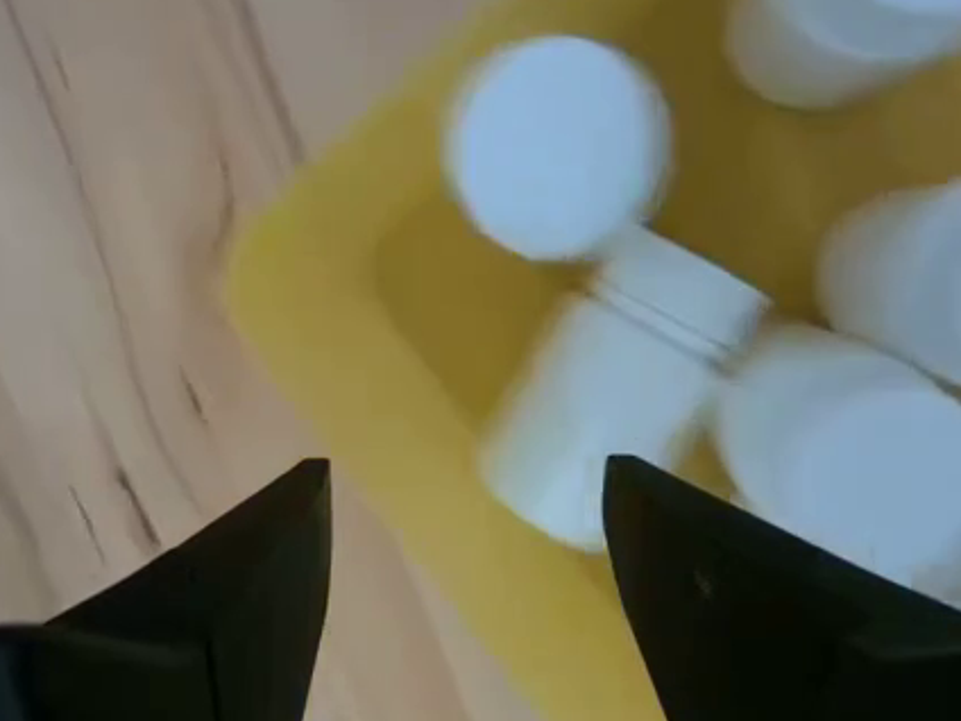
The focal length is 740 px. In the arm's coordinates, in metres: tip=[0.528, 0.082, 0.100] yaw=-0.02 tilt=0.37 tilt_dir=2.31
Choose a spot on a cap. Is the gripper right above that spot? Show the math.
Cap: at (556, 155)
Where the gripper would land: (524, 424)
Offset right in the picture ≈ 0.010 m
Offset up in the picture ≈ 0.053 m
Picture right, in the arm's axes = (cos(yaw), sin(yaw)) = (cos(-0.02), sin(-0.02)) = (1.000, -0.020)
Picture up, in the arm's axes = (-sin(yaw), cos(yaw)) = (0.020, 1.000)
Move = offset right * picture right + offset up * picture up = 0.010 * (1.000, -0.020) + 0.053 * (0.020, 1.000) = (0.011, 0.053) m
Goal = tip + move = (0.528, 0.082) + (0.011, 0.053) = (0.539, 0.135) m
Distance to move = sqrt(0.011^2 + 0.053^2) = 0.054 m
Lined up (within 0.02 m)? 0.054 >= 0.02, so no
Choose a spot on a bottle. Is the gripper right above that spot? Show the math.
Bottle: at (613, 397)
Where the gripper would land: (524, 424)
Offset right in the picture ≈ 0.020 m
Offset up in the picture ≈ 0.007 m
Picture right, in the arm's axes = (cos(yaw), sin(yaw)) = (cos(-0.02), sin(-0.02)) = (1.000, -0.020)
Picture up, in the arm's axes = (-sin(yaw), cos(yaw)) = (0.020, 1.000)
Move = offset right * picture right + offset up * picture up = 0.020 * (1.000, -0.020) + 0.007 * (0.020, 1.000) = (0.020, 0.007) m
Goal = tip + move = (0.528, 0.082) + (0.020, 0.007) = (0.548, 0.089) m
Distance to move = sqrt(0.020^2 + 0.007^2) = 0.021 m
Lined up (within 0.02 m)? 0.021 >= 0.02, so no
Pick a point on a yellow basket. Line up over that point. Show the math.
Yellow basket: at (390, 314)
Where the gripper would land: (524, 424)
Offset right in the picture ≈ -0.042 m
Offset up in the picture ≈ 0.025 m
Picture right, in the arm's axes = (cos(yaw), sin(yaw)) = (cos(-0.02), sin(-0.02)) = (1.000, -0.020)
Picture up, in the arm's axes = (-sin(yaw), cos(yaw)) = (0.020, 1.000)
Move = offset right * picture right + offset up * picture up = -0.042 * (1.000, -0.020) + 0.025 * (0.020, 1.000) = (-0.042, 0.026) m
Goal = tip + move = (0.528, 0.082) + (-0.042, 0.026) = (0.486, 0.108) m
Distance to move = sqrt((-0.042)^2 + 0.026^2) = 0.049 m
Lined up to begin with (within 0.02 m)? 0.049 >= 0.02, so no
